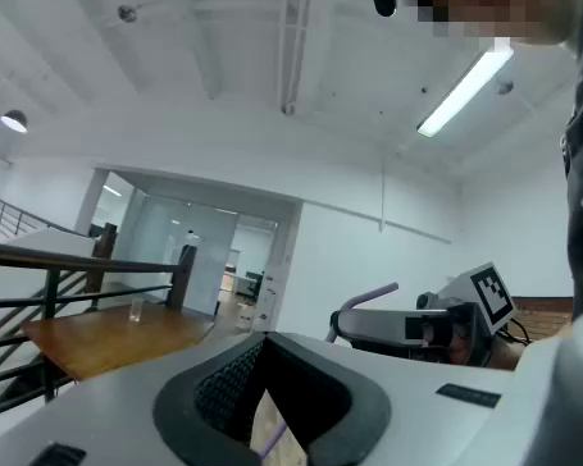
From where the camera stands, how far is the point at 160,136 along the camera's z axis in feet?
7.659

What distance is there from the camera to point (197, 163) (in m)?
2.319

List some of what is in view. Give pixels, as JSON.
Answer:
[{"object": "straw", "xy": [368, 296]}]

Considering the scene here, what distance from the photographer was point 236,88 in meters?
2.468

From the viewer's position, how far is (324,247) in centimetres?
234.5

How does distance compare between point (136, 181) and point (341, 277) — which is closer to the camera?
point (341, 277)

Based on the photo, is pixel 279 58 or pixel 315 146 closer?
pixel 279 58

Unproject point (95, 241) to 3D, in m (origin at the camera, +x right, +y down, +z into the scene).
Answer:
(-2.871, 0.118, 2.018)

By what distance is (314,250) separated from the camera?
232.9 centimetres

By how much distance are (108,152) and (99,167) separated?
0.430m

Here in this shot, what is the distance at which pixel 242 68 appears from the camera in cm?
211.1

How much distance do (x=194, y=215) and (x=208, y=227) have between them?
18.66 inches

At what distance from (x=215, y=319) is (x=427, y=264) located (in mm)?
3930

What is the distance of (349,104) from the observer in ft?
7.574

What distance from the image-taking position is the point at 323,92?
7.333 feet

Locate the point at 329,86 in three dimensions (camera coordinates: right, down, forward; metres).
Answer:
(0.532, -1.842, 2.126)

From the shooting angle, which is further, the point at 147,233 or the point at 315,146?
the point at 147,233

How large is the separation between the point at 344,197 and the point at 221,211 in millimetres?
2969
